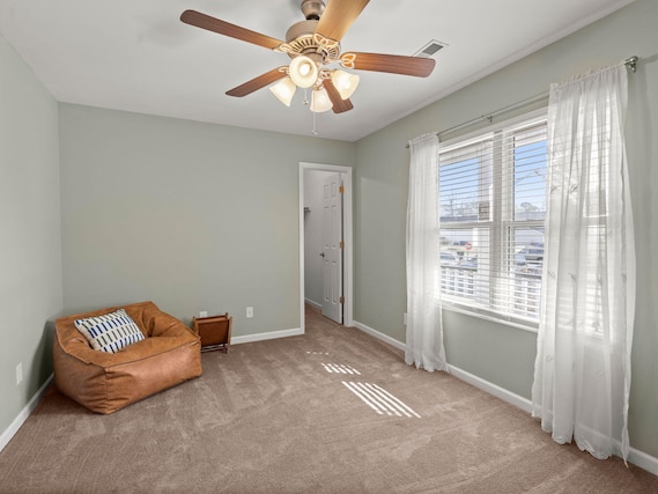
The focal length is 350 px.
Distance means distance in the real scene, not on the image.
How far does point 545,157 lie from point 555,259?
726mm

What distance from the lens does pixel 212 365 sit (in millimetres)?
3555

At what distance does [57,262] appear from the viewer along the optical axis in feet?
11.2

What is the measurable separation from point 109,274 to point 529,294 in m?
3.89

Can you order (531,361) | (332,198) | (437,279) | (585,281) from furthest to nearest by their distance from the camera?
1. (332,198)
2. (437,279)
3. (531,361)
4. (585,281)

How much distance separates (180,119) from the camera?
397cm

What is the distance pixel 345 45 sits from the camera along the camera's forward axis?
244cm

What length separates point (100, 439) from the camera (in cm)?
229

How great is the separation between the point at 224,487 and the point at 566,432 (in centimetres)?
201

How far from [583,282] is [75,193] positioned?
436 centimetres

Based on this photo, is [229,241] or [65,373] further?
[229,241]

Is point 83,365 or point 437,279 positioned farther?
point 437,279

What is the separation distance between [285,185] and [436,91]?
6.90 feet

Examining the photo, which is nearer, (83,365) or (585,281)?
(585,281)

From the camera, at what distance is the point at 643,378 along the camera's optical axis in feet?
6.25

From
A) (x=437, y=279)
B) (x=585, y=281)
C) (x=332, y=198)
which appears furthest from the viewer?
(x=332, y=198)

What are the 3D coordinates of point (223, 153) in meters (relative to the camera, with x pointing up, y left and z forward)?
(1.09, 1.22, 4.17)

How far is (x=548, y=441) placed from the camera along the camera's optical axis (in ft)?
7.09

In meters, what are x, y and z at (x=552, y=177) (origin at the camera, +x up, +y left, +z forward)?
(0.45, -1.45, 2.24)

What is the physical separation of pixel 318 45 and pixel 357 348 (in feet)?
10.2

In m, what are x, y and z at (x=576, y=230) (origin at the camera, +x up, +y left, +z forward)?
(0.10, -1.50, 2.09)

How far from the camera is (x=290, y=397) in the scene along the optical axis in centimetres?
284

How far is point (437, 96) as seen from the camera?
327 cm
